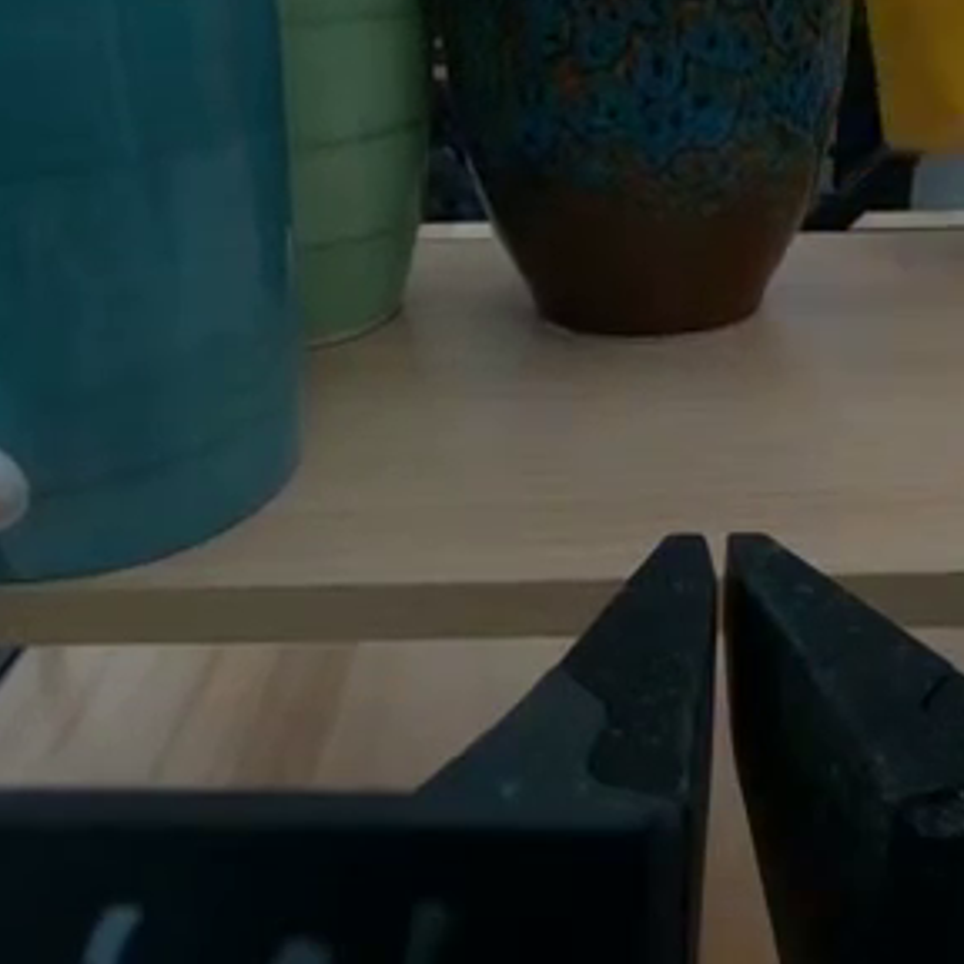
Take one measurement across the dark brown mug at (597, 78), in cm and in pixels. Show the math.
Actual size ≈ 9.2 cm
Endpoints: (450, 78), (841, 78)
Size in pixels = 841 - 450 = 391 px
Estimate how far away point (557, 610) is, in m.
0.183
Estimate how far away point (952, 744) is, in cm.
6.4
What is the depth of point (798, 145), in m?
0.256
